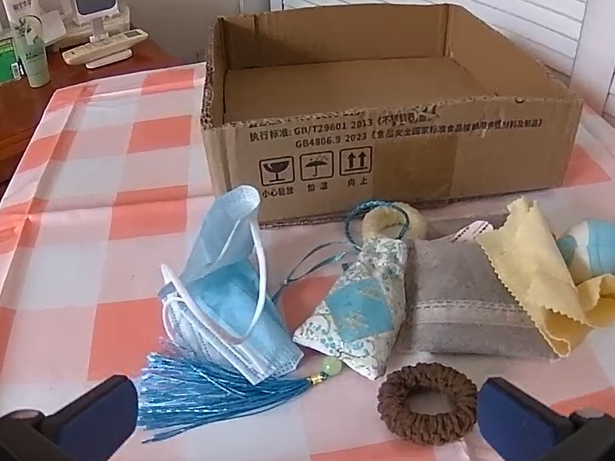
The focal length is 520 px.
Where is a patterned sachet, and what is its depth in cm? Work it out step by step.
Pixel: (360, 312)
Edge pixels: (335, 284), (405, 318)
Apparent size = sqrt((405 - 335)**2 + (318 - 284)**2) = 78 px
Real size ~ 4.0 cm
Depth = focal length * real size / apparent size = 520 * 4.0 / 78 = 26.7 cm
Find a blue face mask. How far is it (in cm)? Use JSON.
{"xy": [227, 302], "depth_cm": 26.3}
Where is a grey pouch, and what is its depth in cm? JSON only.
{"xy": [468, 305], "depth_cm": 26.2}
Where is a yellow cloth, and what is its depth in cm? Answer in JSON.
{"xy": [549, 277], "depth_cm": 24.5}
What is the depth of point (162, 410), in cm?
23.9
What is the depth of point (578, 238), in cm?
27.2
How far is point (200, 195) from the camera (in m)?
0.370
